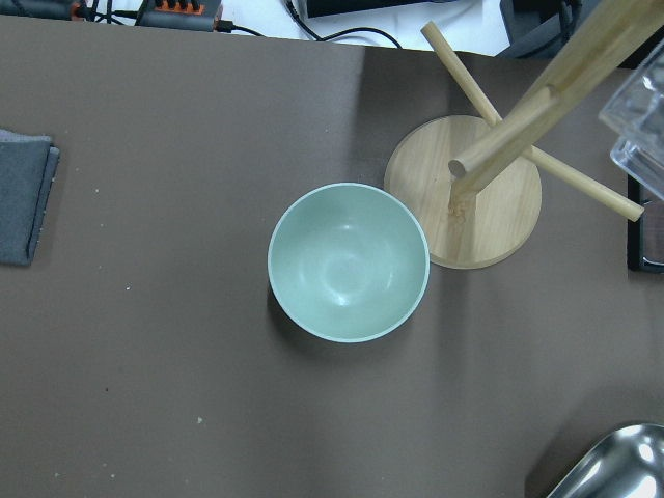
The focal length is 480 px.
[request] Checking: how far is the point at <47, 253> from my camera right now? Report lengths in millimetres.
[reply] 454 millimetres, roughly.
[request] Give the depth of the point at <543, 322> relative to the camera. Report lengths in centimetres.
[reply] Roughly 44.4 centimetres.
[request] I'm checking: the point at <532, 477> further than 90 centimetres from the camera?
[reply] No
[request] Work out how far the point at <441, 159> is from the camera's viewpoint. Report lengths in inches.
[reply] 18.0 inches from the camera.
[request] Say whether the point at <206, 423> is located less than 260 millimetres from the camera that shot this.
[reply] No
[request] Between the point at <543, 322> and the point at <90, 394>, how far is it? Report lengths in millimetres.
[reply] About 418 millimetres apart.
